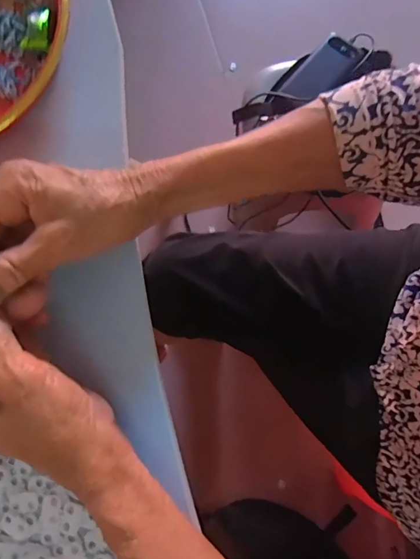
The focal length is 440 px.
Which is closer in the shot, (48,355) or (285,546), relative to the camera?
(48,355)

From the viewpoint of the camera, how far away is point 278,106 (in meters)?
0.76

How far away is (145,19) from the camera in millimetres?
1931

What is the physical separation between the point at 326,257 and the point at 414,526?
24.9cm

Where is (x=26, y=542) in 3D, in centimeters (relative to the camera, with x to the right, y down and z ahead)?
(-11.6, 16.7, 28.0)

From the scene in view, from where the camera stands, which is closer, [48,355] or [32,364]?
[32,364]

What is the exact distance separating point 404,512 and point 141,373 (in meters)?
0.27

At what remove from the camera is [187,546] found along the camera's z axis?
0.795 feet

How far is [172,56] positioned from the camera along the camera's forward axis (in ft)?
6.83

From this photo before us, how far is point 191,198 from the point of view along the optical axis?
11.16 inches

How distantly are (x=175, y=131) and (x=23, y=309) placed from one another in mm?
2241

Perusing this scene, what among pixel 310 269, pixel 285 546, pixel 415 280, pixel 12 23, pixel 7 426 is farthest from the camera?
pixel 285 546

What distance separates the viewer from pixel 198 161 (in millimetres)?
273

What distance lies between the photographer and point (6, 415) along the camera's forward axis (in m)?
0.23

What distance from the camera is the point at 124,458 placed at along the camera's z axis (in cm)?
25.0

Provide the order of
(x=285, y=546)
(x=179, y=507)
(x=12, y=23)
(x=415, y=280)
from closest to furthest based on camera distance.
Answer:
(x=179, y=507) → (x=12, y=23) → (x=415, y=280) → (x=285, y=546)

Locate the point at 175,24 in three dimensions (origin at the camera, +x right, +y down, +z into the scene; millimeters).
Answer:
(-157, -1164, 1963)

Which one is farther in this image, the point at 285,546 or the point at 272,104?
the point at 285,546

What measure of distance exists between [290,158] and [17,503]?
286 mm

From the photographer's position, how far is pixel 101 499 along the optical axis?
23.3cm

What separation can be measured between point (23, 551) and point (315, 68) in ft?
2.56

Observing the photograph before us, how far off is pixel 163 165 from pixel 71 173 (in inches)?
2.16

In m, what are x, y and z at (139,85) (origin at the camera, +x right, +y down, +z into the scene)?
(-0.351, -0.976, 2.164)
